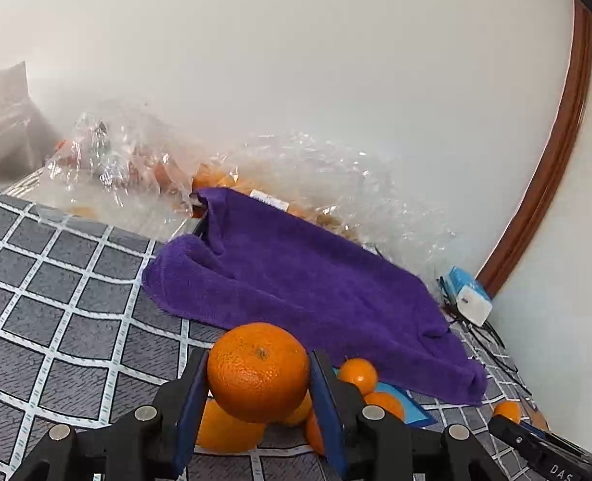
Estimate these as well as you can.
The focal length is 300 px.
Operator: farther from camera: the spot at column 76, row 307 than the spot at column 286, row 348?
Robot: Yes
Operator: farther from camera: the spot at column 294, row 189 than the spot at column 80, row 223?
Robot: Yes
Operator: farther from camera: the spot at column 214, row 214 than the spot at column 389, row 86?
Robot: No
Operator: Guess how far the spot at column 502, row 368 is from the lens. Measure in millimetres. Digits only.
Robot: 410
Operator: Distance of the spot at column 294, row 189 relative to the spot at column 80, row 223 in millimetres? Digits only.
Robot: 322
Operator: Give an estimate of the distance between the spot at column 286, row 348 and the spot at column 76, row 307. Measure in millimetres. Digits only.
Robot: 148
